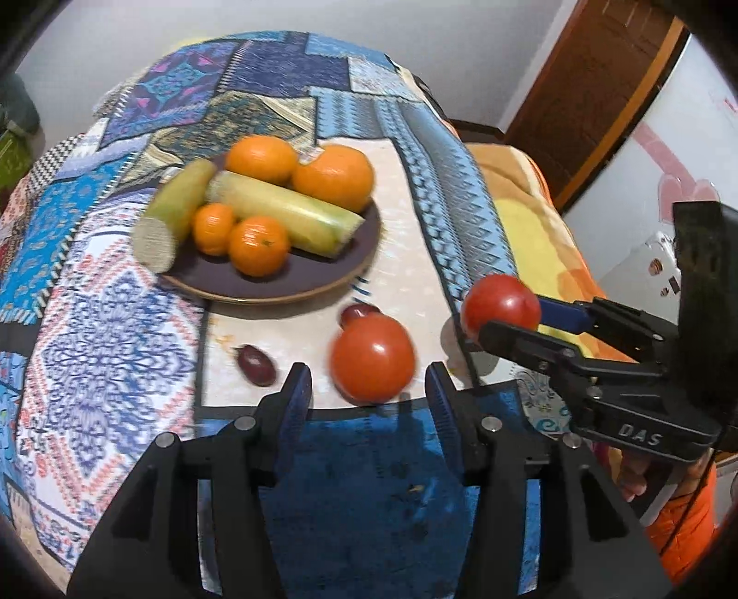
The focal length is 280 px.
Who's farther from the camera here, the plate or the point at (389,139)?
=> the point at (389,139)
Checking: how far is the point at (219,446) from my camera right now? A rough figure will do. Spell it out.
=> six centimetres
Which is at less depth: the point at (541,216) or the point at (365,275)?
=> the point at (365,275)
